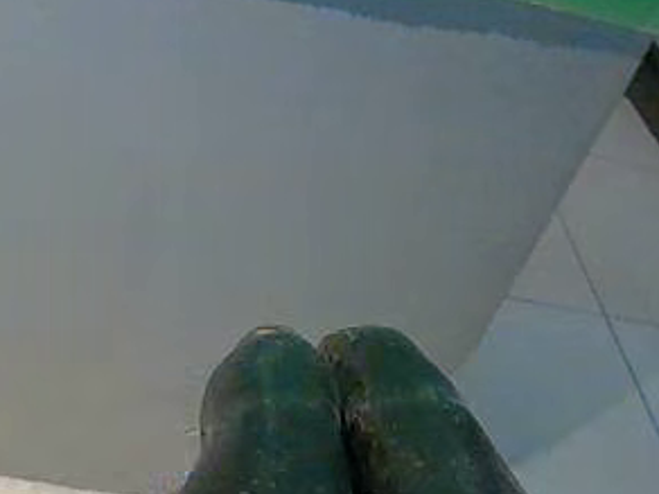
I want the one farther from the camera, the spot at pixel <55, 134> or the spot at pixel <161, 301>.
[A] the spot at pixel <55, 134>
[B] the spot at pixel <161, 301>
B
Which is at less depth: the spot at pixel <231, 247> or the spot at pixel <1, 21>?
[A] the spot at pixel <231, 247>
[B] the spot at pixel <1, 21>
B
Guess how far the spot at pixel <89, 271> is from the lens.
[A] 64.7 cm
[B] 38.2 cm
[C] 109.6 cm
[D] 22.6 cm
A
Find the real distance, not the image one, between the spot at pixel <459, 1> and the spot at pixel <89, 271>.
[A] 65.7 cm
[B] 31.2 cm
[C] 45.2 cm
B
